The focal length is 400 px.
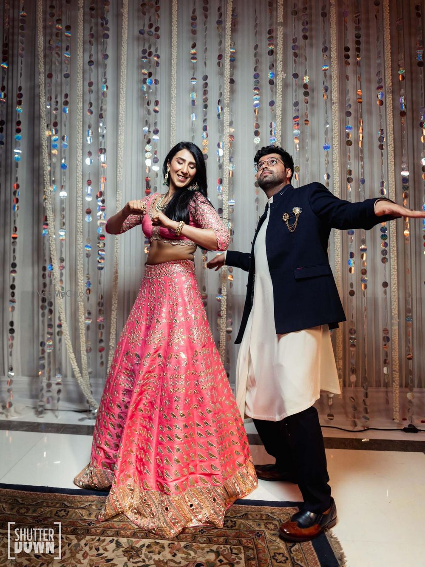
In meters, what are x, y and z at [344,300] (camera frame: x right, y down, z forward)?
(0.96, 0.12, 2.90)

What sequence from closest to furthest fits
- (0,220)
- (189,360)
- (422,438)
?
(189,360) < (422,438) < (0,220)

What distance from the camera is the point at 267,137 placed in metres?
2.90

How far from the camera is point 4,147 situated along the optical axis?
3115mm

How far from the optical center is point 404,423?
9.34 ft

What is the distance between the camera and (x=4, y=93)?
3.06m

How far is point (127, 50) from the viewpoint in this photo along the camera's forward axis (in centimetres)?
298

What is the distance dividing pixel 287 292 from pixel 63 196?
2045mm

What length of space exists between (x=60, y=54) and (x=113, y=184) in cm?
103

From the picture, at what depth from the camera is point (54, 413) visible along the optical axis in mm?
3010

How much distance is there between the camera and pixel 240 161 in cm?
292

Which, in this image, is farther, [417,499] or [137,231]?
[137,231]

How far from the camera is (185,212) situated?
191 centimetres

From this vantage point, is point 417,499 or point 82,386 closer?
point 417,499

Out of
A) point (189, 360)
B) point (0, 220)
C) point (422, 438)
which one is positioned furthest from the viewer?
point (0, 220)

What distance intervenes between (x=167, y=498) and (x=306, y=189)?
1.49 m

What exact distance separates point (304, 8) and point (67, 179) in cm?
213

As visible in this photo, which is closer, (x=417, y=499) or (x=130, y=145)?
(x=417, y=499)

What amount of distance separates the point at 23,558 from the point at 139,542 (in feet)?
1.41

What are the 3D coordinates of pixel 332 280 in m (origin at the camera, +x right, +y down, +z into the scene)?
(0.53, -0.01, 1.77)

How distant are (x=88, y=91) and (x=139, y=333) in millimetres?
2038

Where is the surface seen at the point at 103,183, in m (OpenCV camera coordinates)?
(-0.81, -0.74, 2.95)

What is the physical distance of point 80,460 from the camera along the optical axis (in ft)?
7.57
